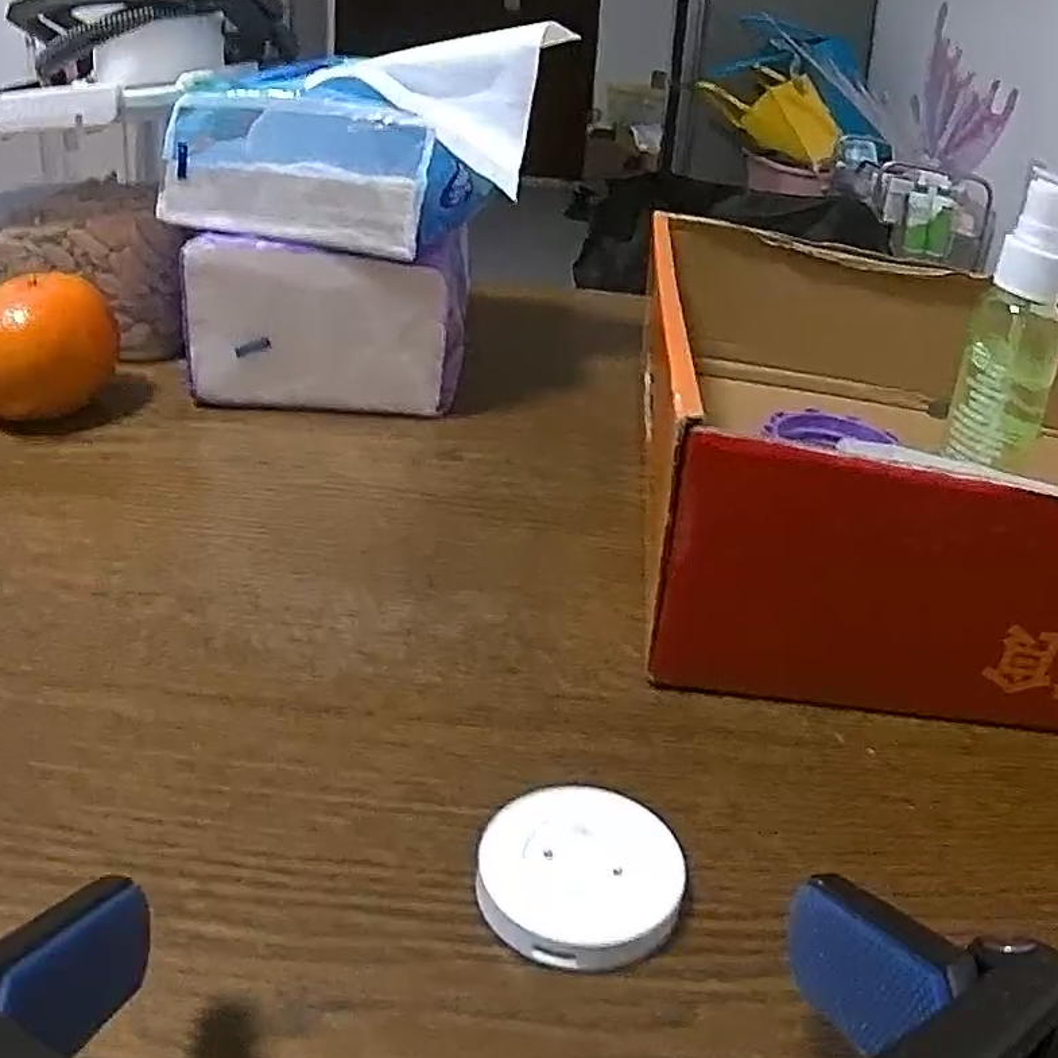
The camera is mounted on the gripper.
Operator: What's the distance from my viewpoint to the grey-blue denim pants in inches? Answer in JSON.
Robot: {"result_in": null}
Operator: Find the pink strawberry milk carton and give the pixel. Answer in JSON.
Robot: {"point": null}
Operator: Point to the small white round disc. Answer in JSON.
Robot: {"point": [580, 878]}
